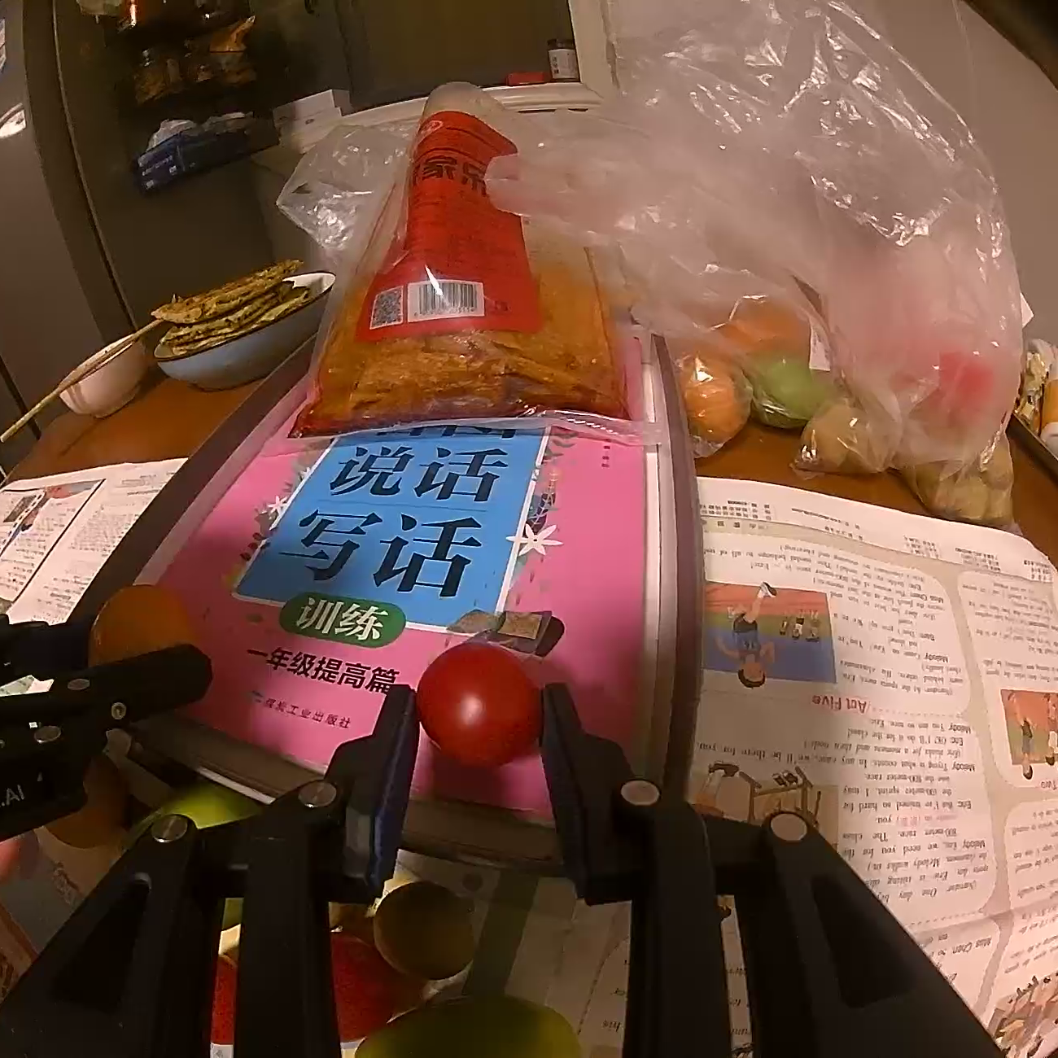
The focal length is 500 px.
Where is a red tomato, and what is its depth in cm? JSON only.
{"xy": [478, 704], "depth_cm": 10.8}
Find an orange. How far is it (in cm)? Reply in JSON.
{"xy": [136, 622], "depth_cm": 13.5}
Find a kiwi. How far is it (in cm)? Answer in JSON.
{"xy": [422, 929], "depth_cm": 9.6}
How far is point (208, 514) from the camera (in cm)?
23.1
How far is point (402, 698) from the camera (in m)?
0.107
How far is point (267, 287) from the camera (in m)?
0.362
